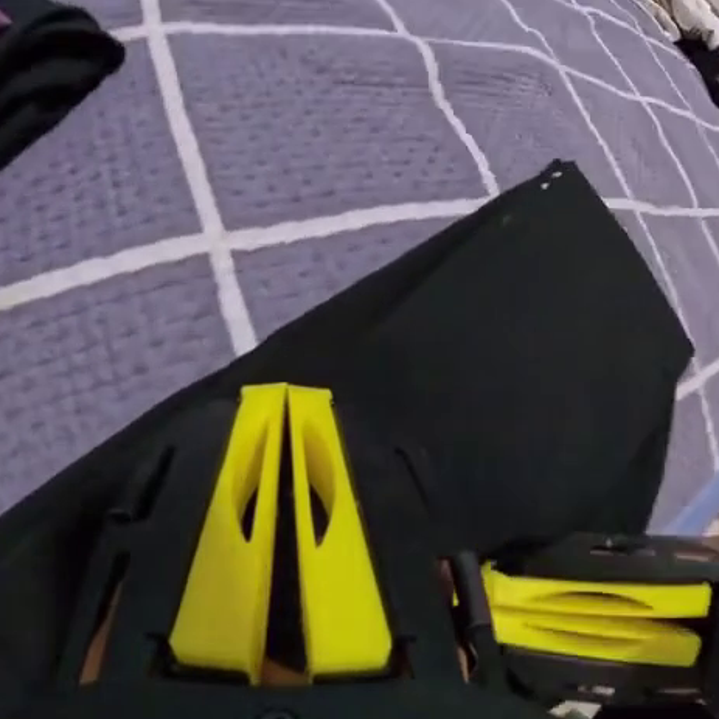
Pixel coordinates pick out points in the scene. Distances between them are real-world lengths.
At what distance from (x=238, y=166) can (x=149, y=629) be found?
19.5 cm

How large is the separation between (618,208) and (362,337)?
0.921ft

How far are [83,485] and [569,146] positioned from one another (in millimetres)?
393

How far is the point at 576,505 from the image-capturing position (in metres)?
0.22

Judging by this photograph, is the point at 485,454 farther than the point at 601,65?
No

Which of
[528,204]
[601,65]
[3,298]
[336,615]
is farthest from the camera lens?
[601,65]

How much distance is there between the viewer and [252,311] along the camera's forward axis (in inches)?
7.01

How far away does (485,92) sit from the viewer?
0.29 m

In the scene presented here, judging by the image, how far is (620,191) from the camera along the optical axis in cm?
33.3

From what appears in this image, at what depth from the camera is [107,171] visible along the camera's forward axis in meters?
0.17

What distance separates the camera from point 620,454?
242 millimetres

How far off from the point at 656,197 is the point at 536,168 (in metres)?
0.18

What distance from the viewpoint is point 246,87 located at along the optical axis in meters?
0.21

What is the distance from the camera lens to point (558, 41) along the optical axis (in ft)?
1.24

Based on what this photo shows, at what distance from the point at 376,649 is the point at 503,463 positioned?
6.08 inches

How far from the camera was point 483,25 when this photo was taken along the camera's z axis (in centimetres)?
32.4

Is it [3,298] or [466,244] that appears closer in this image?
[3,298]

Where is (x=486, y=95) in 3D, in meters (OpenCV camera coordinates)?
(0.100, -0.193, 0.288)

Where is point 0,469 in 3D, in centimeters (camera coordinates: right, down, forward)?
(-13.4, 4.0, 12.4)

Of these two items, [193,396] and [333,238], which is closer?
[193,396]

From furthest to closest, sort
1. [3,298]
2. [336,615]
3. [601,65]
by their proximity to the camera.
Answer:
[601,65] → [3,298] → [336,615]

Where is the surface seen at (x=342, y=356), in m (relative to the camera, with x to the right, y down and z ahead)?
(-0.007, -0.001, 0.179)

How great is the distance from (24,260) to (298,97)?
0.548 ft
